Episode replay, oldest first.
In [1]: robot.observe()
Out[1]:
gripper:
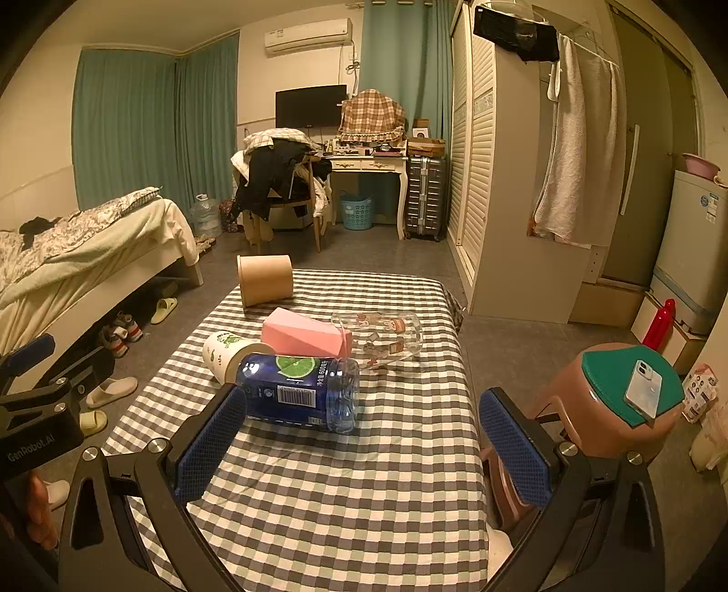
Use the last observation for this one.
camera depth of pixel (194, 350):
1.1 ft
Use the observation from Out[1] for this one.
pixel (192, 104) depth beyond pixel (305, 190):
1.6 ft
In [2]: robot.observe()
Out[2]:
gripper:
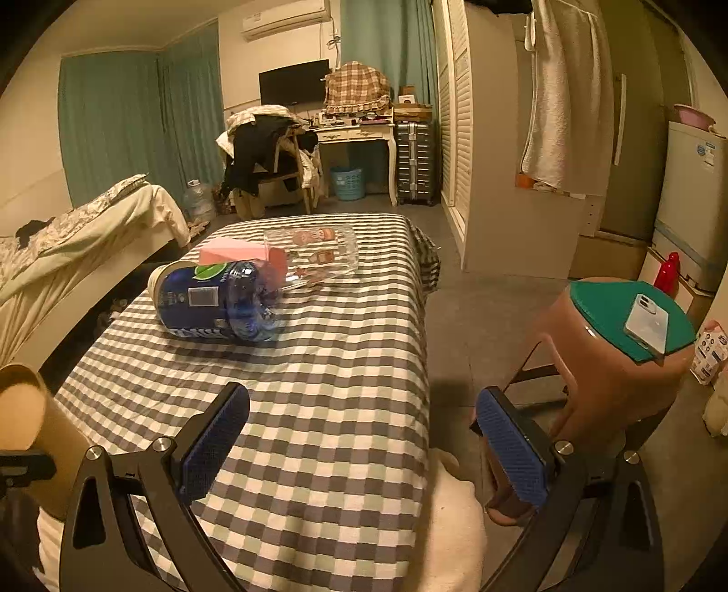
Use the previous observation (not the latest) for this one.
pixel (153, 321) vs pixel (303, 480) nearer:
Pixel (303, 480)
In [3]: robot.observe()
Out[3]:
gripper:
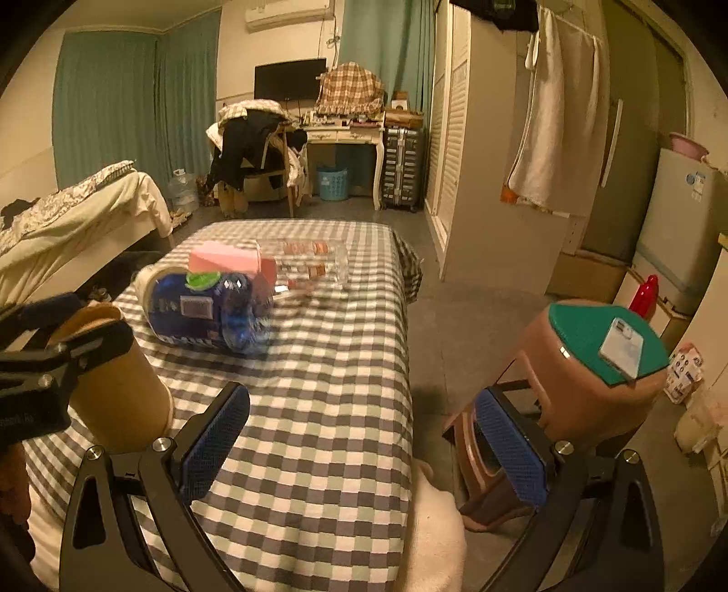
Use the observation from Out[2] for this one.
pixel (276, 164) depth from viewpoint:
4.8 ft
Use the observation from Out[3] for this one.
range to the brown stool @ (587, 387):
0.9 ft
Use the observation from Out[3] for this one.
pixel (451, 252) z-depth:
4.1 ft
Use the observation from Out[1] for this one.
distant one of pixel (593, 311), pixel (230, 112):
Pixel (230, 112)
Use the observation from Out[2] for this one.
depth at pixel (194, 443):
0.2 ft
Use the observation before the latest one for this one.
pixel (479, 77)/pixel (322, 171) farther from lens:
Pixel (322, 171)
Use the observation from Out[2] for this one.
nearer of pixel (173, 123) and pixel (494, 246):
Pixel (494, 246)
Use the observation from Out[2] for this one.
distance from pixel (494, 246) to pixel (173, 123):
12.4 ft
